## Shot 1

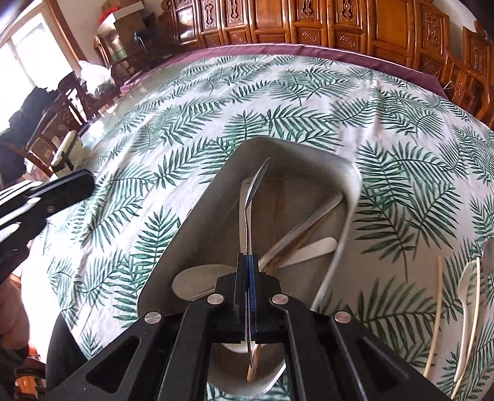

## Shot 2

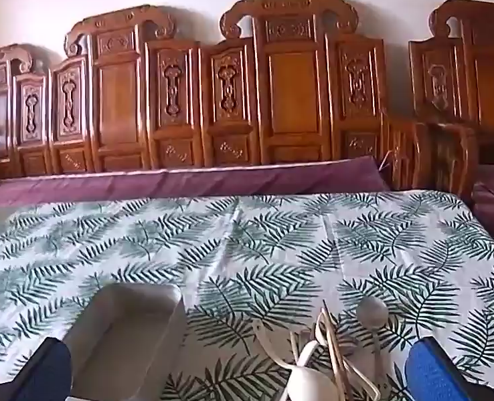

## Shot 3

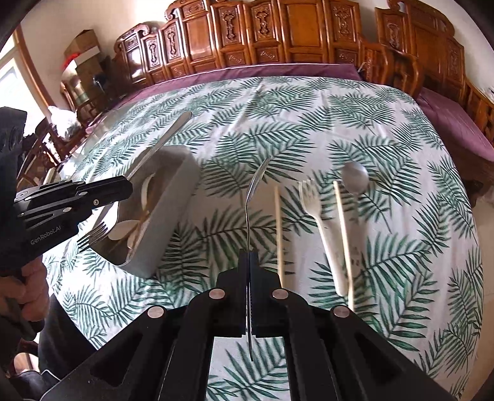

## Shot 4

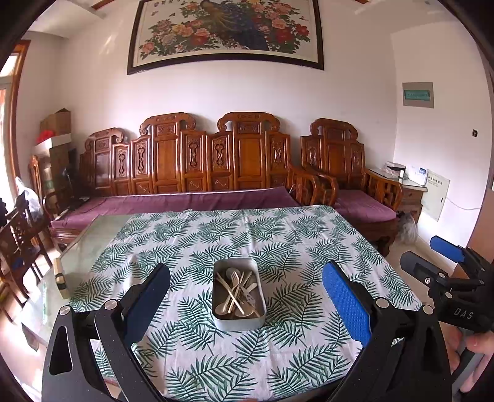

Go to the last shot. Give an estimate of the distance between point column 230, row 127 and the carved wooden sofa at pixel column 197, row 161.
Roughly 39.0 cm

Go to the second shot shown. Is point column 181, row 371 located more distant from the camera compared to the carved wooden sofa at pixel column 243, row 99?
No

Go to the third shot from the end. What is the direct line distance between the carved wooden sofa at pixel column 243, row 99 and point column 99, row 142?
Roughly 63.4 cm

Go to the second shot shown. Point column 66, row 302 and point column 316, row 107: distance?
Roughly 117.4 cm

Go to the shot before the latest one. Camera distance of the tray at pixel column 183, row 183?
Roughly 27.3 cm

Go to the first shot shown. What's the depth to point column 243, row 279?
Roughly 9.3 cm

